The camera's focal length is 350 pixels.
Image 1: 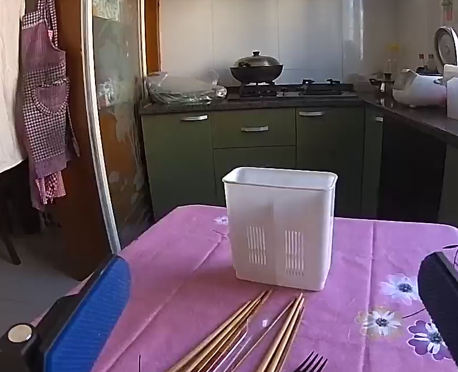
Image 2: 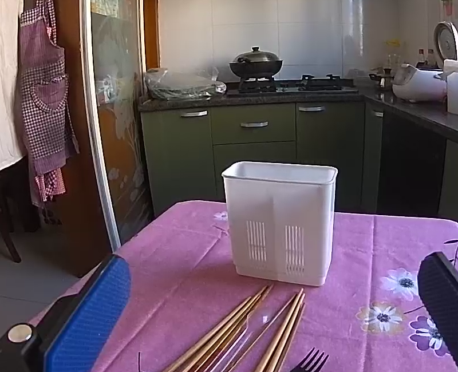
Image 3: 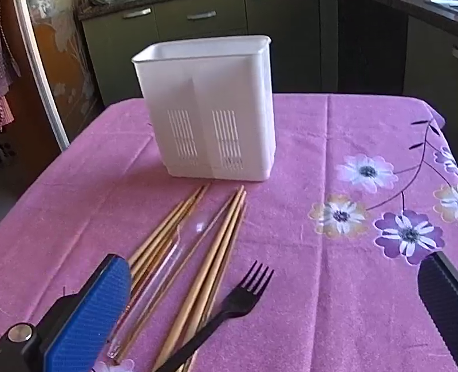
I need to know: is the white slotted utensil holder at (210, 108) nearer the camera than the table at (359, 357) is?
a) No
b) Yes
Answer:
a
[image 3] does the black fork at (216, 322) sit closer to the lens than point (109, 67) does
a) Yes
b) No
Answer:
a
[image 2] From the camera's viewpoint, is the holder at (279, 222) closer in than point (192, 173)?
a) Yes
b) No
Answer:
a
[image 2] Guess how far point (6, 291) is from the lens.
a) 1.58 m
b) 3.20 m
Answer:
a
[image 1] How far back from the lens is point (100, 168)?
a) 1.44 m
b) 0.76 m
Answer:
a
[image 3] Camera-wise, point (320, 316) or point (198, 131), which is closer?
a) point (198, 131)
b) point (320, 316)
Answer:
b
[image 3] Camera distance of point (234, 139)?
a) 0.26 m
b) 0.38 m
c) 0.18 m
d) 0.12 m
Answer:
b
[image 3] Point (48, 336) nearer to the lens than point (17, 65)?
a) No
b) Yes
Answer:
b
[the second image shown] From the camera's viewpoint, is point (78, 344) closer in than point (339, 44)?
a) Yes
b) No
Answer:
a
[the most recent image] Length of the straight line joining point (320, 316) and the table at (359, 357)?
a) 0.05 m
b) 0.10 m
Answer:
a
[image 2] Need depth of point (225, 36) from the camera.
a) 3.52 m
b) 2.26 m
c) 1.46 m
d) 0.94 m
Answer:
b
